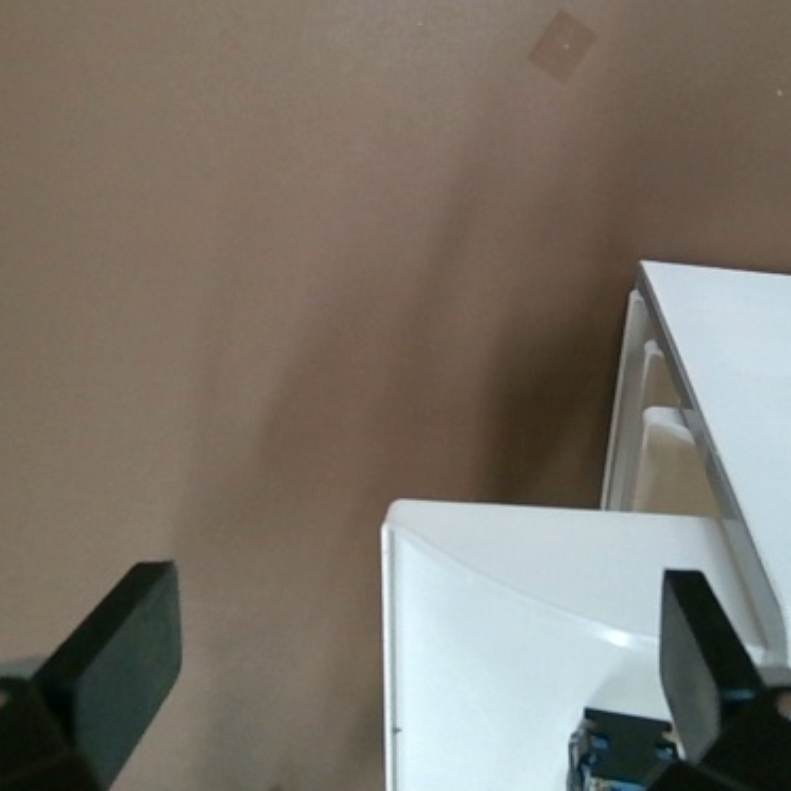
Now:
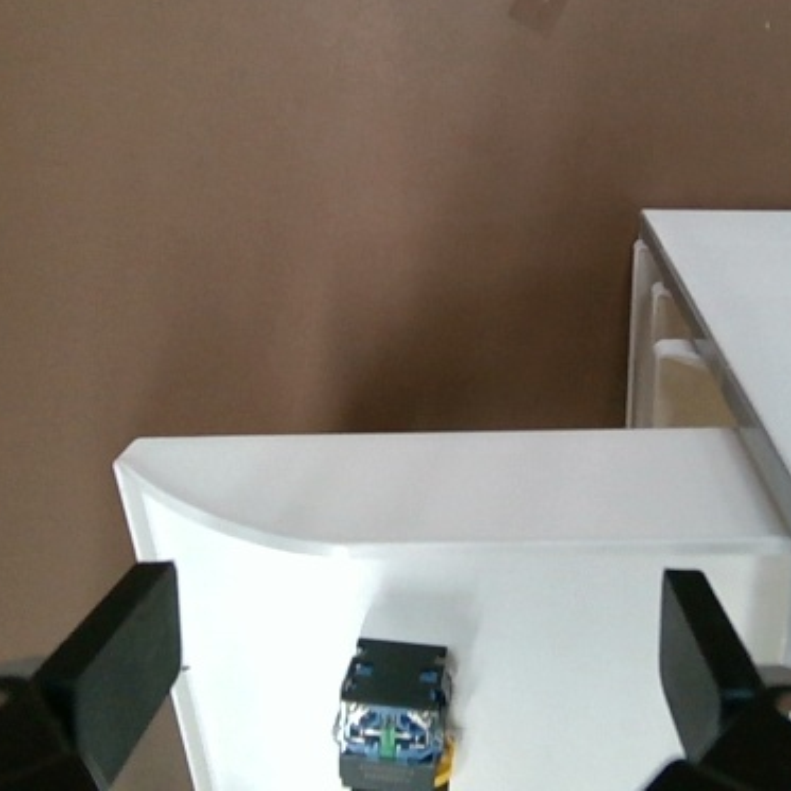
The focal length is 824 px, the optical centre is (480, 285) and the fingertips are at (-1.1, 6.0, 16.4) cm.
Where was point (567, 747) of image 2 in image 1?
out of view
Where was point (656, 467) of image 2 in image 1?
[636, 552]
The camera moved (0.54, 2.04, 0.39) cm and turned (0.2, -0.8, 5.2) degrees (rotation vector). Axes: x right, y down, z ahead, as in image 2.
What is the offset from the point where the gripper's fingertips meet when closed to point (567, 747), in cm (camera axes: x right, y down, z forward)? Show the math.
Same point in image 1: out of view, so can't triangulate
Depth by eye ≈ 30.9 cm
Right of the camera ≈ 3.3 cm
Down from the camera ≈ 17.5 cm
From the fingertips = (right, down, depth) - fingertips = (3.3, 17.5, 30.9) - (-1.1, 6.0, 16.4) = (4.4, 11.5, 14.5) cm
If I closed now, would that point be between the fingertips? no
